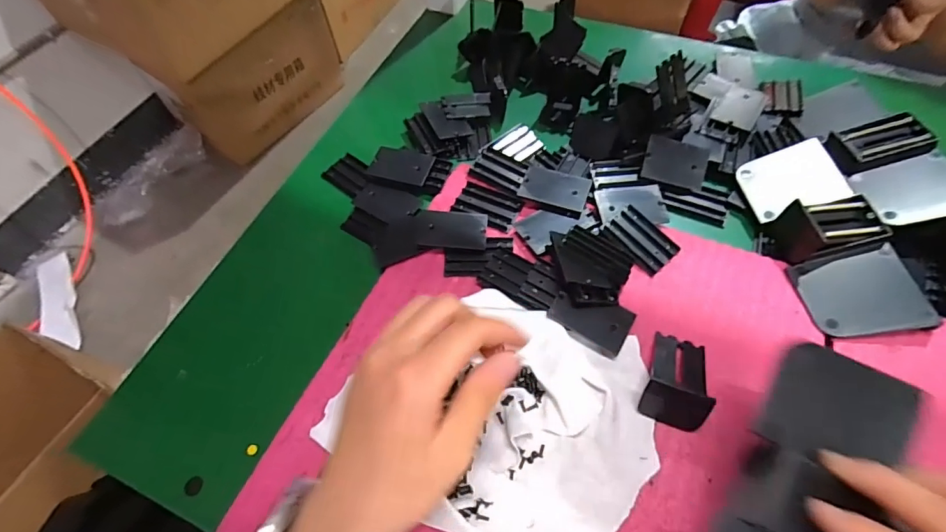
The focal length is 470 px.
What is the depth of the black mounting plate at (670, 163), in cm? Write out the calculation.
Edge pixels: (644, 156), (705, 172)
Real span ≈ 5.4 cm
Span in pixels = √((705 − 644)² + (172 − 156)²) = 63 px
Depth = focal length × real span / span in pixels = 470 × 5.4 / 63 = 40.3 cm
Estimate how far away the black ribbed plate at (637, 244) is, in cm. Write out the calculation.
Edge pixels: (614, 215), (667, 263)
Real span ≈ 5.6 cm
Span in pixels = √((667 − 614)² + (263 − 215)²) = 72 px
Depth = focal length × real span / span in pixels = 470 × 5.6 / 72 = 36.6 cm
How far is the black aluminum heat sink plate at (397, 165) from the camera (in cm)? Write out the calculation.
Edge pixels: (373, 160), (429, 173)
Real span ≈ 5.2 cm
Span in pixels = √((429 − 373)² + (173 − 160)²) = 57 px
Depth = focal length × real span / span in pixels = 470 × 5.2 / 57 = 42.9 cm
